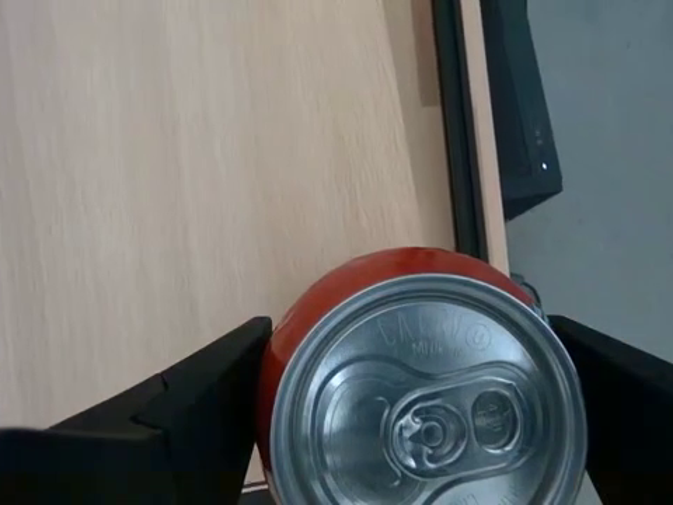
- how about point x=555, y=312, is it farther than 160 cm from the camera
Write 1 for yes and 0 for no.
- 0
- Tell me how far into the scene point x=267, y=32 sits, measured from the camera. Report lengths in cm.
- ~22 cm
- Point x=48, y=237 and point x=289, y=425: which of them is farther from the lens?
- Point x=48, y=237
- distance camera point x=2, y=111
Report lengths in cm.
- ~22 cm
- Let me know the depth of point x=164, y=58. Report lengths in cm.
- ~22 cm
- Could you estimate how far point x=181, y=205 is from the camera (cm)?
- ~21 cm
